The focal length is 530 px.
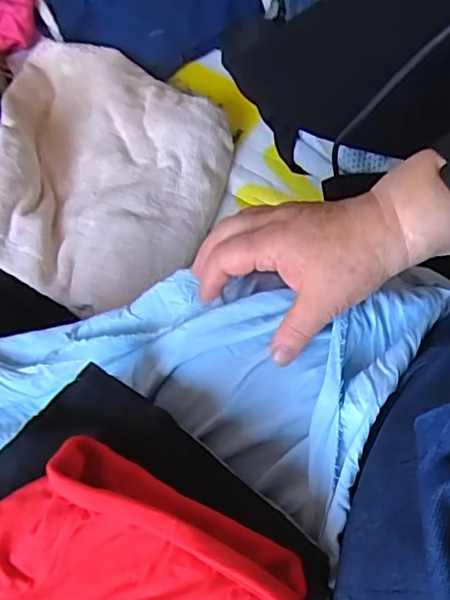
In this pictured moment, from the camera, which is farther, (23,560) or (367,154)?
(367,154)

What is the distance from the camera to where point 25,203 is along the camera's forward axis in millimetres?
700

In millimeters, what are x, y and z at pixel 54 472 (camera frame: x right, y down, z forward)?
(-101, 107, 333)

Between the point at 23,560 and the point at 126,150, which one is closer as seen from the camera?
the point at 23,560

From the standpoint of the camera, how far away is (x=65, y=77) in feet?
2.682

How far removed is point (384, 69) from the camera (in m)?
0.626

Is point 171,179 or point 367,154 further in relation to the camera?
point 171,179

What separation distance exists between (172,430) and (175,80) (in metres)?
0.558

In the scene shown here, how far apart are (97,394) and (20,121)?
44.8cm

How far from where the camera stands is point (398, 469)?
0.908 feet

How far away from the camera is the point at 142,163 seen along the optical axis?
2.396ft

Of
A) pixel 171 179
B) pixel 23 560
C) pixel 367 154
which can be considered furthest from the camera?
pixel 171 179

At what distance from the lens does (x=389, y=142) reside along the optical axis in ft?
2.047

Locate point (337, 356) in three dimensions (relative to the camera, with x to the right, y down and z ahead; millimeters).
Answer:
(82, 41, 378)

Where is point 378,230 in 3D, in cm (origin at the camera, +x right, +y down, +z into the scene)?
(9.9, -4.0, 34.8)

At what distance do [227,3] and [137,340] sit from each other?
21.43 inches

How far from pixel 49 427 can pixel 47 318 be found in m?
0.292

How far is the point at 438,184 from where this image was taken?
1.125 feet

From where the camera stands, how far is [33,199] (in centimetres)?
70.7

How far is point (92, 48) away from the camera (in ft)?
2.705

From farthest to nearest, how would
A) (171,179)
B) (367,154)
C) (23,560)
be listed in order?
1. (171,179)
2. (367,154)
3. (23,560)

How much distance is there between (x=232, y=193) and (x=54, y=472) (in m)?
0.482

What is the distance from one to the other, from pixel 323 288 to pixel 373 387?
0.074 metres
